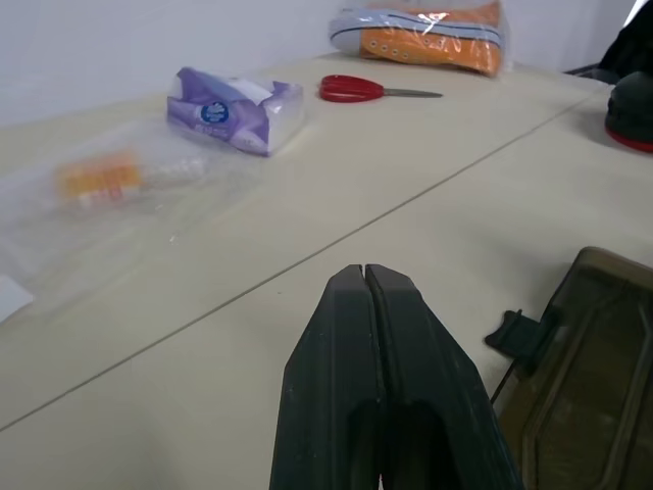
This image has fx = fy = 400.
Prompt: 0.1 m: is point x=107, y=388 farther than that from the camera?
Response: yes

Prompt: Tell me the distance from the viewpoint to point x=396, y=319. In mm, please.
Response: 69

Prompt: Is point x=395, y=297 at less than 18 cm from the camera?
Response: yes

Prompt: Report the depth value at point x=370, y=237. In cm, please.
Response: 29.4

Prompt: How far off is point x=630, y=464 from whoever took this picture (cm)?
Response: 16.6

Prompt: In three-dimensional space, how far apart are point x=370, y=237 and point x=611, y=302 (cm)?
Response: 15.4

